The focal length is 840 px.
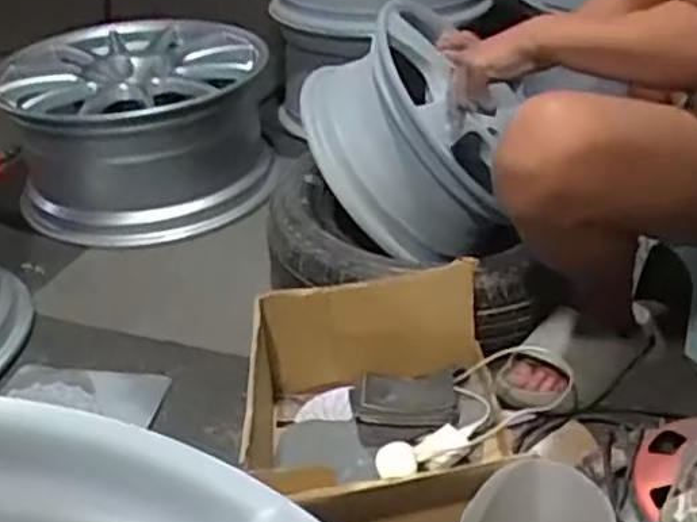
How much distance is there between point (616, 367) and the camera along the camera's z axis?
1082 mm

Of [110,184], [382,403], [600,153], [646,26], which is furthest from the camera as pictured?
[110,184]

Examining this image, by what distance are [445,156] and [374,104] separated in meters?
0.13

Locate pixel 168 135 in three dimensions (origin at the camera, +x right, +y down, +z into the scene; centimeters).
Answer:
(-28.6, -19.9, 136.6)

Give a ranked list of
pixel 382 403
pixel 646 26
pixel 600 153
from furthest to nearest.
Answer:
pixel 382 403 > pixel 646 26 > pixel 600 153

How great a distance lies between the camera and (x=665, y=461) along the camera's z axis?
33.27 inches

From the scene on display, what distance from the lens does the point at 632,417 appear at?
103.2 cm

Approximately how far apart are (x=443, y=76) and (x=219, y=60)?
0.52 m

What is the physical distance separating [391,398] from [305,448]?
0.424 ft

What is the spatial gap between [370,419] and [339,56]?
2.770ft

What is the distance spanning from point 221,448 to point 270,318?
0.586 feet

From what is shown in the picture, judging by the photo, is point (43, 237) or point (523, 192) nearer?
point (523, 192)

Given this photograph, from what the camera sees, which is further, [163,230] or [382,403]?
[163,230]

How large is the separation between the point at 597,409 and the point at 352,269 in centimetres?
36.3

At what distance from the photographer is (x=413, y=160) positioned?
110.1cm

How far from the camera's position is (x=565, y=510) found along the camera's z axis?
77.5cm

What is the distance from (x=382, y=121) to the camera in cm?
111.4

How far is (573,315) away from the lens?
106.8 cm

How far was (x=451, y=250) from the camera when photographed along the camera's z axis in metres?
1.21

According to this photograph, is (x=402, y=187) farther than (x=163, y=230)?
No

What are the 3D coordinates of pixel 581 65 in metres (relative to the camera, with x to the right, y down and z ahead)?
(0.246, -0.207, 0.890)

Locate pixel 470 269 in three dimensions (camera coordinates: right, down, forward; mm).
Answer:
(153, 11, 1054)

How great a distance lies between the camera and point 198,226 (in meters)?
1.47
